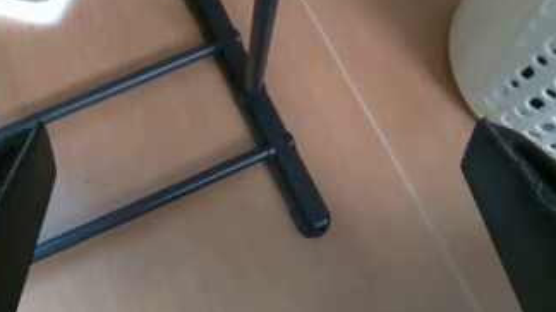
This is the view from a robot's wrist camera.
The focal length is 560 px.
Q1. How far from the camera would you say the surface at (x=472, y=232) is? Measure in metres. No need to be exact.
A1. 0.71 metres

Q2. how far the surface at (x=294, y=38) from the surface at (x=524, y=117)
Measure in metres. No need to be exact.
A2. 0.30 metres

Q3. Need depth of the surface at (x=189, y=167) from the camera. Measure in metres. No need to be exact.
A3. 0.69 metres

